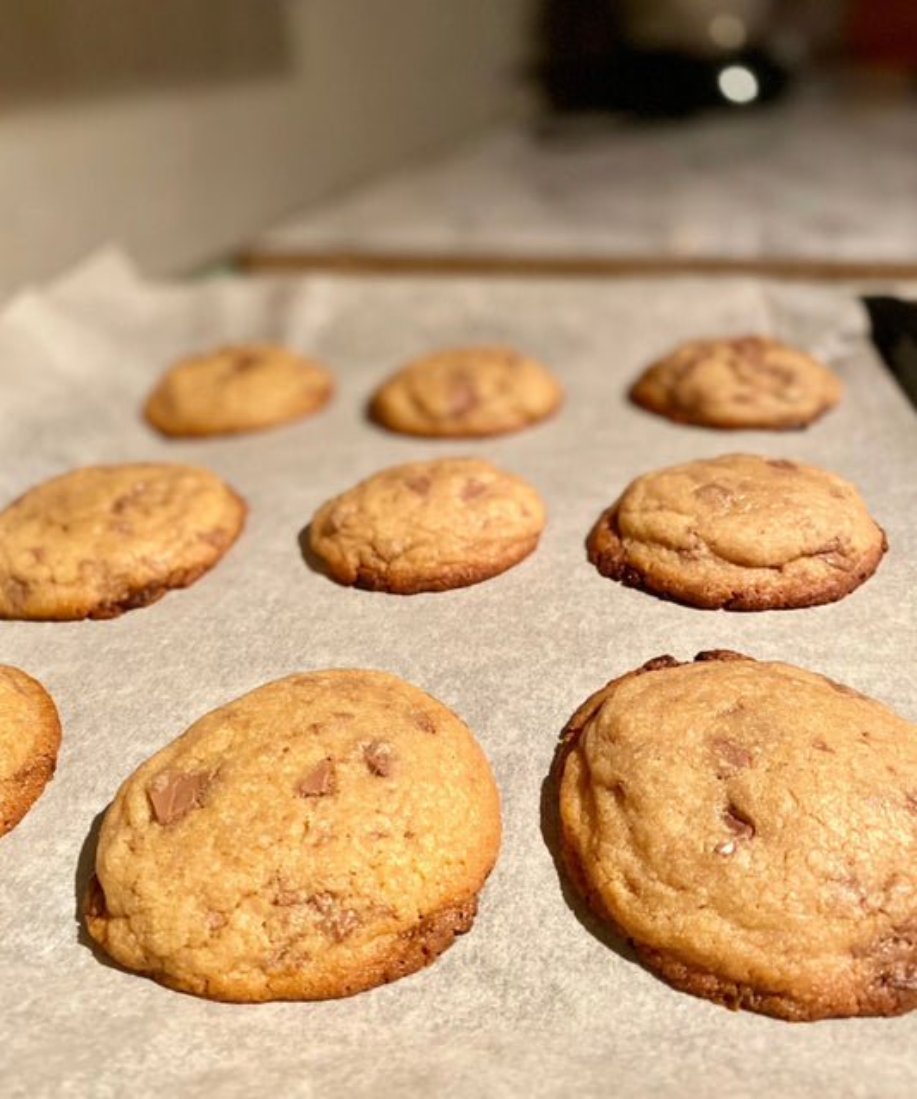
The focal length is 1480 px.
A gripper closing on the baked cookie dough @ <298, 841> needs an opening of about 3.1 inches.
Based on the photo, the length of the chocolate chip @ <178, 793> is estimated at 0.5 inches.
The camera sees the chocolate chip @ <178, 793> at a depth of 11.0 inches.
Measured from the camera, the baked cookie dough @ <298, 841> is 10.7 inches away.
